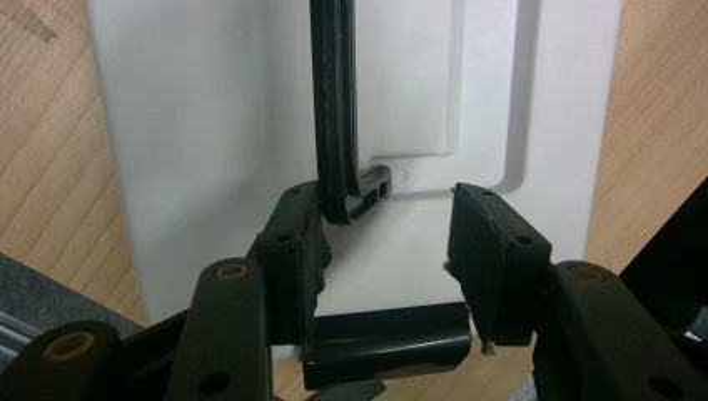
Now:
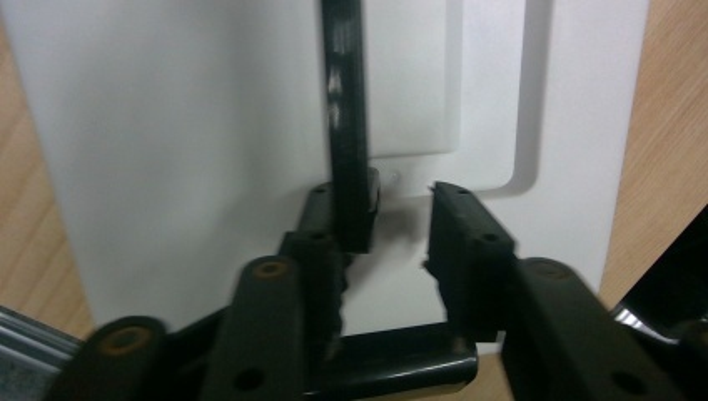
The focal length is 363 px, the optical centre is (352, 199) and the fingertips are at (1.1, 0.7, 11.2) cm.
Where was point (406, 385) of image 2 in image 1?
[397, 361]
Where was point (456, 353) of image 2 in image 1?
[449, 332]
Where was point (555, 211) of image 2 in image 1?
[538, 210]
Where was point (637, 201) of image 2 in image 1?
[613, 206]
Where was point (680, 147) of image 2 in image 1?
[651, 160]
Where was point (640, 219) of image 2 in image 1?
[616, 223]
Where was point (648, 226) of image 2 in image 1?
[624, 229]
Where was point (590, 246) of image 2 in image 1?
[570, 244]
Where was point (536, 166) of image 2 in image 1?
[523, 170]
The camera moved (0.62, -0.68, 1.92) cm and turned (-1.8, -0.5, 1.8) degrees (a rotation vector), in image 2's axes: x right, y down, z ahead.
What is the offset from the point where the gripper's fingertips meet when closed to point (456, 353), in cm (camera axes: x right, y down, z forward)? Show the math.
Match in image 1: (449, 332)
Lens distortion: small
Corrected for the turn = (449, 332) rotated by (1.8, 0.5, -1.8) degrees = (455, 316)
Parallax in y = 316 - 353 = -37 px
Pixels from centre = 316 - 199 = 117 px
Depth = (focal length × move down - pixels from centre × move ahead) / parallax = (363 × (-0.68) - 117 × 1.92) / (-37) = (-246.84 - 224.64) / (-37) = -471.48 / (-37) = 12.7 cm
Right of the camera = (x - centre x) × depth / focal length = (456 - 352) × 12.7 / 363 = 3.6 cm
Down from the camera = (y - centre y) × depth / focal length = (353 - 199) × 12.7 / 363 = 5.4 cm
Offset = (right, down, depth) - fingertips = (3.6, 5.4, 12.7) - (1.1, 0.7, 11.2) = (2.5, 4.7, 1.5) cm
Between the fingers? no
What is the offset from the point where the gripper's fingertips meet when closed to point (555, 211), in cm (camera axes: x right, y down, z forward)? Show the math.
Match in image 1: (538, 210)
Lens distortion: small
Corrected for the turn = (538, 210) rotated by (1.8, 0.5, -1.8) degrees = (542, 193)
Parallax in y = 193 - 211 = -18 px
Pixels from centre = 193 - 199 = -6 px
Depth = (focal length × move down - pixels from centre × move ahead) / parallax = (363 × (-0.68) - (-6) × 1.92) / (-18) = (-246.84 - (-11.52)) / (-18) = -235.32 / (-18) = 13.1 cm
Right of the camera = (x - centre x) × depth / focal length = (555 - 352) × 13.1 / 363 = 7.3 cm
Down from the camera = (y - centre y) × depth / focal length = (211 - 199) × 13.1 / 363 = 0.4 cm
Offset = (right, down, depth) - fingertips = (7.3, 0.4, 13.1) - (1.1, 0.7, 11.2) = (6.2, -0.3, 1.9) cm
Between the fingers? no
